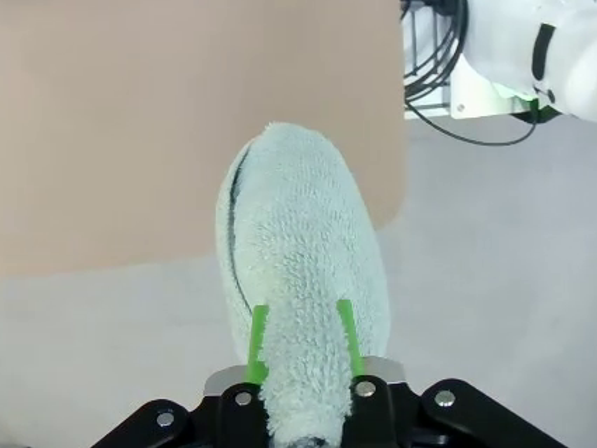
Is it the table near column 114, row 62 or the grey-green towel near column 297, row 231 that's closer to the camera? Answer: The grey-green towel is closer to the camera.
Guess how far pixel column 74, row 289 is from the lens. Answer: Depth: 1.625 m.
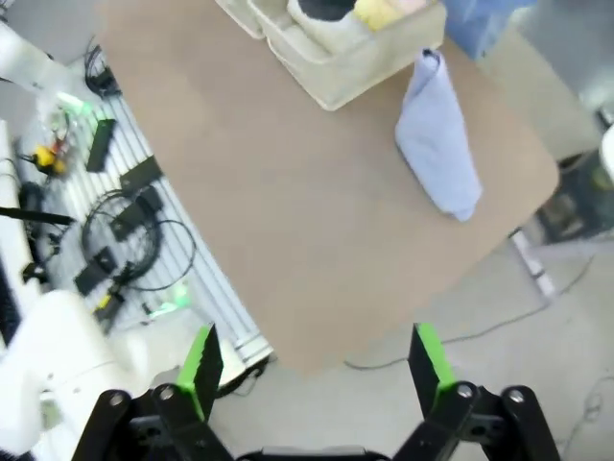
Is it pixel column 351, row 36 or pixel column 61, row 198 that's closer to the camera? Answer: Pixel column 351, row 36 is closer to the camera.
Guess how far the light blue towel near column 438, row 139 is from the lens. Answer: Depth: 0.442 m.
